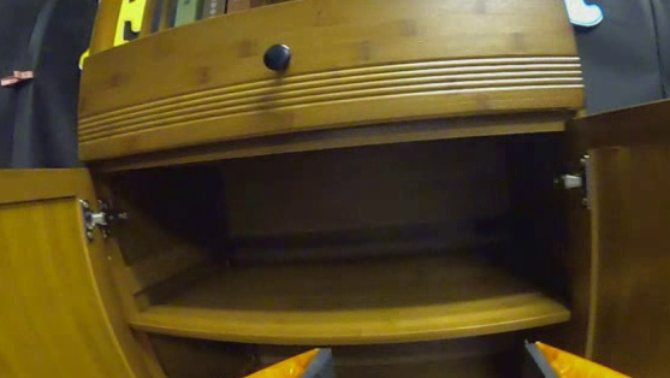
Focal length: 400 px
Q: is the spot at pixel (349, 35) further away than 170 mm from cam
A: yes
Q: Relative to the camera, is the spot at pixel (359, 176) farther off than the spot at pixel (381, 21)?
A: yes
Q: Is it the case that the spot at pixel (152, 77) is closer to the camera than the spot at pixel (484, 5)?
A: no
Q: Camera distance of the spot at pixel (513, 120)? Answer in mm.
A: around 313 mm
Q: Find the distance between the spot at pixel (611, 159) and the camera. Answer in mm.
A: around 246 mm
Q: Not the pixel distance, the real one: how far is the spot at pixel (513, 120) from the spot at pixel (152, 77)? Answer in mm.
A: around 362 mm
